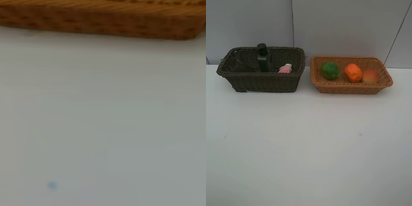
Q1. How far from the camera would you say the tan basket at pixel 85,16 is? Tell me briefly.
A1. Somewhere near 485 mm.

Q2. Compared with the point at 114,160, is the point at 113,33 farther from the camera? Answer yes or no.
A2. yes

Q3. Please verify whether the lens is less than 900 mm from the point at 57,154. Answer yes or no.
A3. yes

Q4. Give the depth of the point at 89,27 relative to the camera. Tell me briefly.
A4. The point at 89,27 sits about 502 mm away.

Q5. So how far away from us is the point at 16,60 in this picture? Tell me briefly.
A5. The depth is 499 mm.

